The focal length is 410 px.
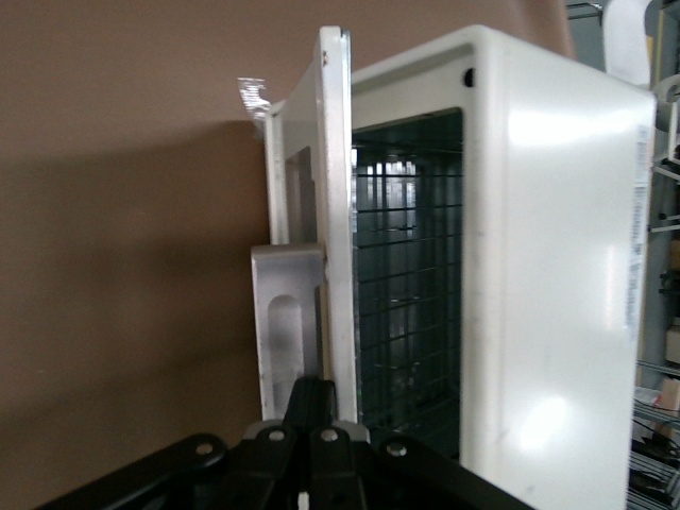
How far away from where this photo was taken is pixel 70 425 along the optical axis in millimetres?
253

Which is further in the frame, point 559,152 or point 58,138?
point 58,138

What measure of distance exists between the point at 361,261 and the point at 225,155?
137 mm

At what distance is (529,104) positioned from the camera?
171 mm

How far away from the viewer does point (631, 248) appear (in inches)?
10.52

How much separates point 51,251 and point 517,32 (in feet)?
1.876

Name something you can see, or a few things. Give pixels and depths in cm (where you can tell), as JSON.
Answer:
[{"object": "wire rack", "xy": [409, 286]}, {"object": "silver handle", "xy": [286, 318], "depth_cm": 15.8}]

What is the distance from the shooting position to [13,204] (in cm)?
22.7

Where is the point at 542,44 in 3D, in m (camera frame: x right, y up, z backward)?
(0.267, 0.286, -0.548)

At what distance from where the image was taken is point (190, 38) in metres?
0.281

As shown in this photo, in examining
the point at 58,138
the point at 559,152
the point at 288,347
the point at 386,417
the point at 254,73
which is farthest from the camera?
the point at 386,417

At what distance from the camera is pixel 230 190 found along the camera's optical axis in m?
0.308

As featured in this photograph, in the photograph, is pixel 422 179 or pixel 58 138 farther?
pixel 422 179

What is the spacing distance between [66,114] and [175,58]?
0.261ft

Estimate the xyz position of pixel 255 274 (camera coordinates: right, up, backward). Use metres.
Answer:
(-0.034, -0.007, -0.155)

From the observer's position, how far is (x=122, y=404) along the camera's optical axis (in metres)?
0.272

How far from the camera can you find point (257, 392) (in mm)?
337

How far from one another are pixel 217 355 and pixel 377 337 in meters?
0.137
